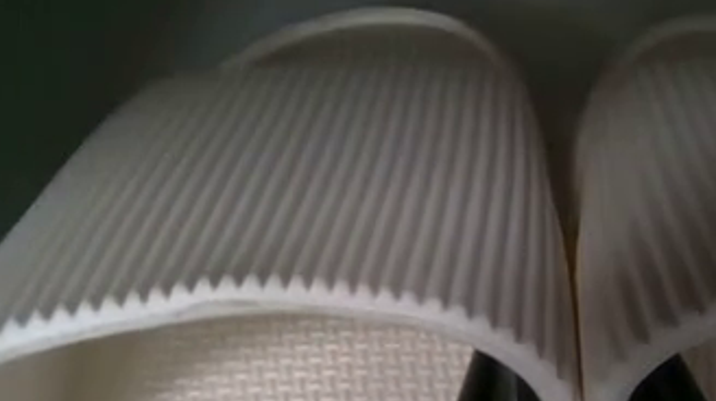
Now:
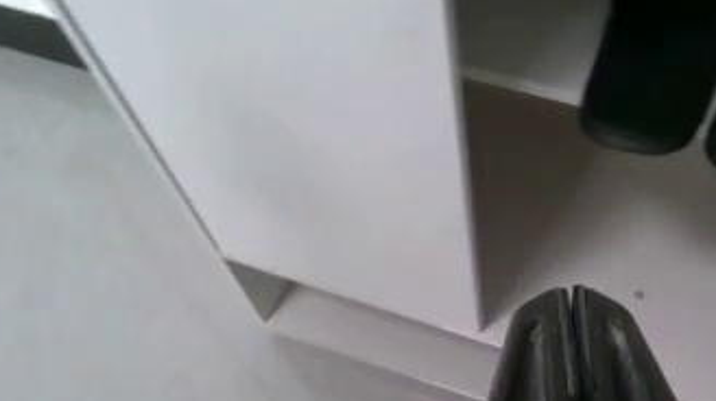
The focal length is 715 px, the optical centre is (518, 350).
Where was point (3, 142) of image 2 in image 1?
out of view
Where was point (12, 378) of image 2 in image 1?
out of view
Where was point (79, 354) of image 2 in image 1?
out of view
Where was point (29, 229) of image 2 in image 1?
out of view
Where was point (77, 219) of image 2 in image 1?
out of view
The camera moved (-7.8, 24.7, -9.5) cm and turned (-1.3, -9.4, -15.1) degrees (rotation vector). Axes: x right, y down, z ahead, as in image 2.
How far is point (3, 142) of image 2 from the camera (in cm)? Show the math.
Match in image 1: out of view, so can't triangulate
Estimated depth ≈ 99.4 cm
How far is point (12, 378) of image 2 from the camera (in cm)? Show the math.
Match in image 1: out of view, so can't triangulate
Estimated depth ≈ 84.4 cm
